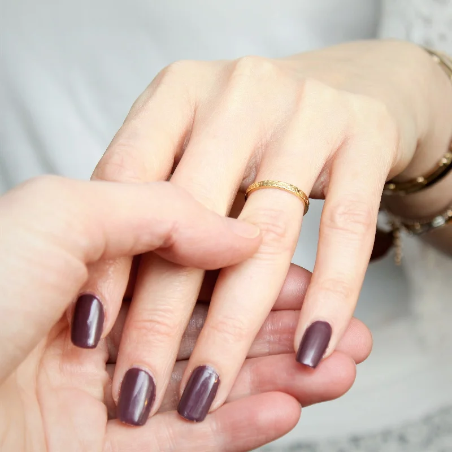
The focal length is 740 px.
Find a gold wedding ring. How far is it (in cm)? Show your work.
Pixel: (280, 187)
Opposite edges: (251, 183), (308, 198)
Span in the image = √((308 − 251)² + (198 − 183)²) = 59 px
Physical span ≈ 1.9 cm
Depth = focal length × physical span ÷ span in the image = 740 × 1.9 ÷ 59 = 23.8 cm
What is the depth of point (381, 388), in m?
0.342
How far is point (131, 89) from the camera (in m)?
0.346
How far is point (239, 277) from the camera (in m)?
0.231
